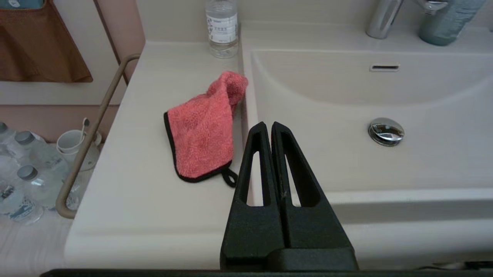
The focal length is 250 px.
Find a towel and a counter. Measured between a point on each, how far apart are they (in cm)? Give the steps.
Towel: pixel (202, 129), depth: about 34.8 cm
Counter: pixel (134, 192), depth: about 34.6 cm
Difference across the image: about 12.9 cm
Depth difference = 34.8 - 34.6 = 0.2 cm
Distance = sqrt(difference across the image^2 + depth difference^2) = sqrt(12.9^2 + 0.2^2) = 12.9 cm
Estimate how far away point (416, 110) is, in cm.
53.4
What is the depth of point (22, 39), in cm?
56.4
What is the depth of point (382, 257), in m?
0.325
